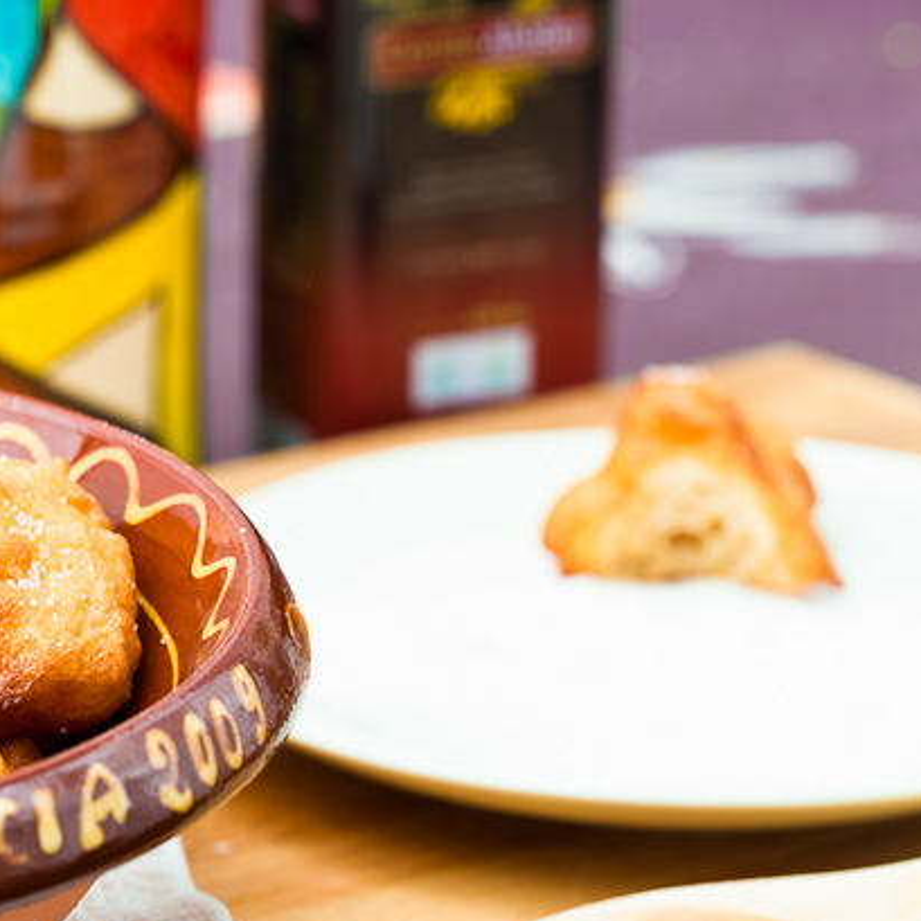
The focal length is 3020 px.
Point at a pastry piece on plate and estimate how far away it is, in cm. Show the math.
Position in the image: (692, 496)
Endpoints: (575, 485), (811, 514)
Apparent size = √((811 − 575)² + (514 − 485)²) = 238 px
Physical size ≈ 5.2 cm
Distance from the camera = focal length × physical size ÷ apparent size = 3020 × 5.2 ÷ 238 = 66.0 cm
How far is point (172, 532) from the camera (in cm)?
51.8
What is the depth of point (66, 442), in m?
0.541
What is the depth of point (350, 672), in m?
0.619
